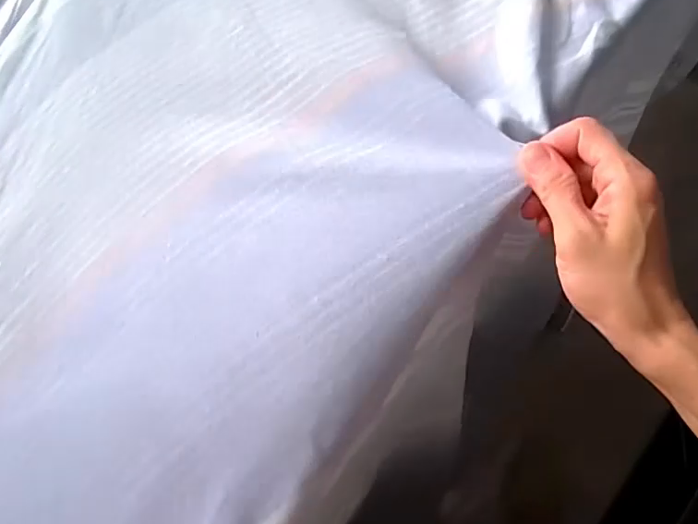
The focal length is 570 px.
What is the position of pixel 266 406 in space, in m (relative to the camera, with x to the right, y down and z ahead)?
(-0.047, 0.073, 0.295)

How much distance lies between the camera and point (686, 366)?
0.227 metres

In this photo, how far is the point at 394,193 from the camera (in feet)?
0.996

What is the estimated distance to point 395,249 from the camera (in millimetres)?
296

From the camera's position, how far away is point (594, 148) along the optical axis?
262 millimetres

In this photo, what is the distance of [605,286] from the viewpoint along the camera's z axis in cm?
24.1

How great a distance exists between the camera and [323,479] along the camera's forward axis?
11.65 inches

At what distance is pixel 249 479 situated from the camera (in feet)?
0.955

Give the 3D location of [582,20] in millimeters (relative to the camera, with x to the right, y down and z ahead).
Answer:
(145, -169, 341)

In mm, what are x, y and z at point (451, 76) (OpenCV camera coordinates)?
(60, -121, 358)

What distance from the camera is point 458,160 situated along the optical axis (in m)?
0.300

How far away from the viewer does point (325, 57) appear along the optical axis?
34.7 cm
